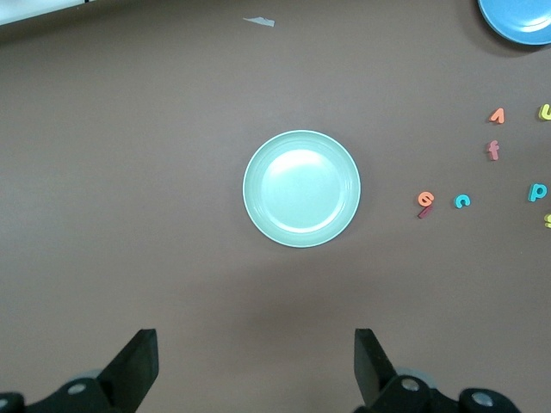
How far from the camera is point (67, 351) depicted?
61.8 centimetres

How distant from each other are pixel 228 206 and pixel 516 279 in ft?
1.739

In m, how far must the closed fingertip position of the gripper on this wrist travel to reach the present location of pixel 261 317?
0.461

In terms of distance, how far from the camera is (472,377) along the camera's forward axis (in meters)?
0.606

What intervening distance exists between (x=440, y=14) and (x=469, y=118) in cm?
18.4

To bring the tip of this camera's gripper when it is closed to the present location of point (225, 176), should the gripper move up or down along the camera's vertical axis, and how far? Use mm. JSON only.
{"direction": "up", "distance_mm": 121}

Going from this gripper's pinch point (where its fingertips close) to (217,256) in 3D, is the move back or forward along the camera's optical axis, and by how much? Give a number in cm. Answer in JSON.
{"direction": "forward", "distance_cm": 43.6}

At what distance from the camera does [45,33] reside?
22.75 inches

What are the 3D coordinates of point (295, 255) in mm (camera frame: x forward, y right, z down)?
(596, 31, 80)

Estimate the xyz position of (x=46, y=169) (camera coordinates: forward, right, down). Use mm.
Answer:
(595, -416, -73)

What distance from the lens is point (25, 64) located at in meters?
0.583

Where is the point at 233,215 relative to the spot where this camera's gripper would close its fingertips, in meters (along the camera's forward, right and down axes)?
(0.430, -0.069, -0.053)

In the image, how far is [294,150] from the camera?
577mm

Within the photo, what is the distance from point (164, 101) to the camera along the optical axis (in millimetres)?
582

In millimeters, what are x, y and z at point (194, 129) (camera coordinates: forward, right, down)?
(585, -148, -142)

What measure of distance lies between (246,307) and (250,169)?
250mm

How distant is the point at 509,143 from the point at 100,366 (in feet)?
2.762

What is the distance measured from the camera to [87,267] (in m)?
0.606

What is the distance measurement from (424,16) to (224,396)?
764 mm

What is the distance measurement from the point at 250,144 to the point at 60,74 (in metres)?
0.358

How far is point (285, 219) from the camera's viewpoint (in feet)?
1.927

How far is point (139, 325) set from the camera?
61.2 cm
